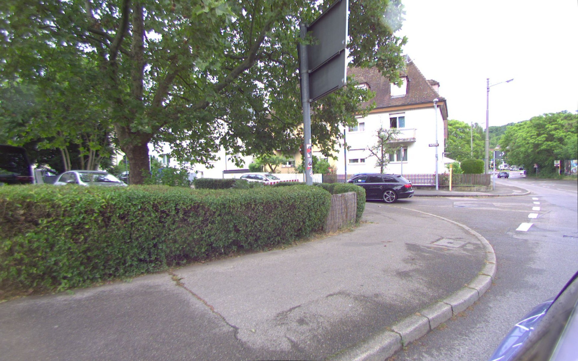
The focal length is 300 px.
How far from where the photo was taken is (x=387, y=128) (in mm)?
22911

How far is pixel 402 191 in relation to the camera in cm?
1492

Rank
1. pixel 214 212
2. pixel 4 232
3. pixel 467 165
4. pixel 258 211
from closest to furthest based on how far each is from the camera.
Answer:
pixel 4 232 → pixel 214 212 → pixel 258 211 → pixel 467 165

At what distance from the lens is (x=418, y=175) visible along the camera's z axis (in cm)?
2533

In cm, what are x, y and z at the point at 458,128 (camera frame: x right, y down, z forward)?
(4086, -1097, 7029)

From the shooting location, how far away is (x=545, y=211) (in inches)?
460

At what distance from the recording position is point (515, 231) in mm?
7870

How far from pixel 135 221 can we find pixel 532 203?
56.5 ft

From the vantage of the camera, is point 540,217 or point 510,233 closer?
point 510,233

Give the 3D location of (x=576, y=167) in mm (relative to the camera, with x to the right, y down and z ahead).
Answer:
(49082, -1561, 50332)

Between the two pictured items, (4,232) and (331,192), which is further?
(331,192)

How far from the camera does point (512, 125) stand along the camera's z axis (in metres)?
79.2

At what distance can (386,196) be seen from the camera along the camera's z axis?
1539cm

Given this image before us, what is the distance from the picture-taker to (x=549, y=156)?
56613mm

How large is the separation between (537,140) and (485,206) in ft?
199

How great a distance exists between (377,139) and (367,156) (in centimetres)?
411

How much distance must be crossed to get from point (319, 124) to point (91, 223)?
25.2ft

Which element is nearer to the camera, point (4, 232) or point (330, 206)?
point (4, 232)

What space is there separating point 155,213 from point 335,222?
425cm

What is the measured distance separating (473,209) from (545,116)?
6137 centimetres

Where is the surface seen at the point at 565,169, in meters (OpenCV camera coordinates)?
(52.60, -1.34, 56.11)

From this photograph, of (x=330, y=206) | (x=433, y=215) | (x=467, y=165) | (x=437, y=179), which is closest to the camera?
(x=330, y=206)

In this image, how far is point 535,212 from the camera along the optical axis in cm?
1120
